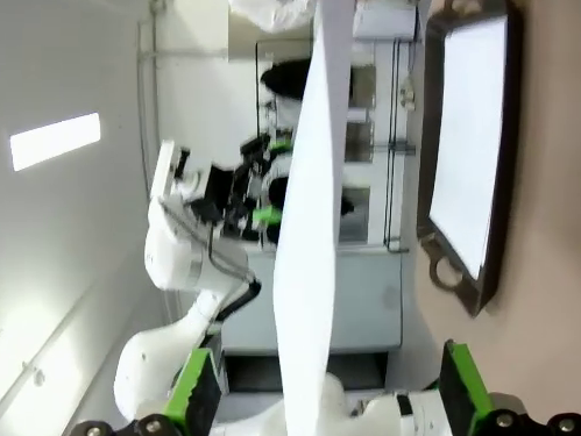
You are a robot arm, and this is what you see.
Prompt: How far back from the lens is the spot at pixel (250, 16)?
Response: ~188 centimeters

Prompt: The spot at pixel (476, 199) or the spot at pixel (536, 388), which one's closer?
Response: the spot at pixel (536, 388)

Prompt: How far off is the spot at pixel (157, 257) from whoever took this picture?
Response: ~64 centimeters

